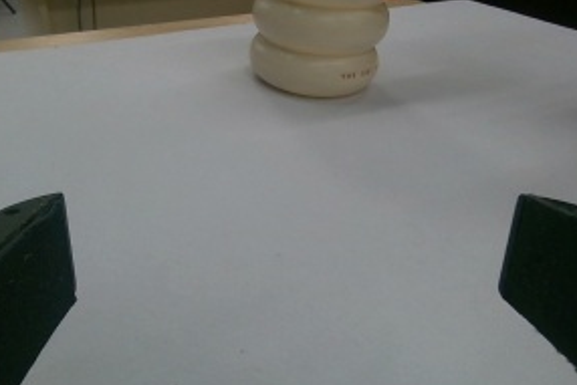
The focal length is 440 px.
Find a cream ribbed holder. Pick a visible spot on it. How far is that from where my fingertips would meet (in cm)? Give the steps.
Where the fingertips would meet: at (279, 209), depth ~ 11.2 cm
Cream ribbed holder: at (319, 11), depth ~ 29.8 cm
Ahead = object depth - fingertip depth = 29.8 - 11.2 = 18.6 cm
Right of the fingertips ~ 4.4 cm
Down from the fingertips ~ -13.2 cm
Total distance = sqrt(ahead**2 + right**2 + down**2) = sqrt(18.6**2 + 4.4**2 + (-13.2)**2) = 23.2 cm
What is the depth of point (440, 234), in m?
0.22
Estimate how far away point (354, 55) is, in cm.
31.9
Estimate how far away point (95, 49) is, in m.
0.39
